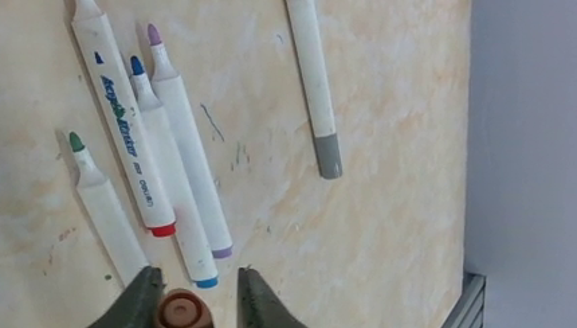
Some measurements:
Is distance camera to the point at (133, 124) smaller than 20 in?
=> Yes.
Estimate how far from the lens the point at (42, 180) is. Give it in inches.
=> 7.4
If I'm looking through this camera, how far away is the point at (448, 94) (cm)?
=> 53.9
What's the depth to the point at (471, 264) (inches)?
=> 29.3
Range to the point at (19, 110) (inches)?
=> 7.0
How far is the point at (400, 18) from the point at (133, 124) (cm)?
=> 27.2
